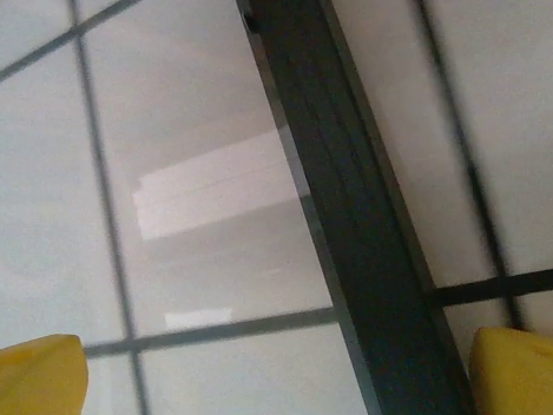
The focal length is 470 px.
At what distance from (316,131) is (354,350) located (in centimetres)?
5.0

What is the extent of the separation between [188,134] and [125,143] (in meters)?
0.023

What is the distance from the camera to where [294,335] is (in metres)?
0.114

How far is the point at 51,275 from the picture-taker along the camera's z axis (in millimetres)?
150

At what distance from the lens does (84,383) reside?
96 mm

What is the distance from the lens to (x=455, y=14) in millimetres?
97

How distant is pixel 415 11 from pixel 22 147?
0.132m

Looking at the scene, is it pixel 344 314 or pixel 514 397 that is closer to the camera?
pixel 514 397

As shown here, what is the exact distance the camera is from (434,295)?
98 mm

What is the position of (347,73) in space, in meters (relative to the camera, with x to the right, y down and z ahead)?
(0.015, -0.028, 0.096)

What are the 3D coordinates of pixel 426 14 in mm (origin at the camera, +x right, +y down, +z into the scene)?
(33, -42, 100)

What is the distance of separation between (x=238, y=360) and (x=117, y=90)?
0.085 m

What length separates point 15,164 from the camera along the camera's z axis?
15.8 centimetres

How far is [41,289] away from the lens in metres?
0.152

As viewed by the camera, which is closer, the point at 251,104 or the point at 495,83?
the point at 495,83

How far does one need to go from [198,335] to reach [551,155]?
9.3 centimetres

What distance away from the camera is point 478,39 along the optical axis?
0.096 metres

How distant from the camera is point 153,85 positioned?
0.431 ft

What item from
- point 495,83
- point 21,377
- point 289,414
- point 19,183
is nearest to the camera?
point 21,377

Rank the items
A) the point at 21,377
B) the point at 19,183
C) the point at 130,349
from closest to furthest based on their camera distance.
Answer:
the point at 21,377 < the point at 130,349 < the point at 19,183

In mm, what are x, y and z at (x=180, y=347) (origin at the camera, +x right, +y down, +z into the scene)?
(-26, 38, 128)

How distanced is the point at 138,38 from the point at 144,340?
88 millimetres

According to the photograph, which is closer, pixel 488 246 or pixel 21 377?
pixel 21 377
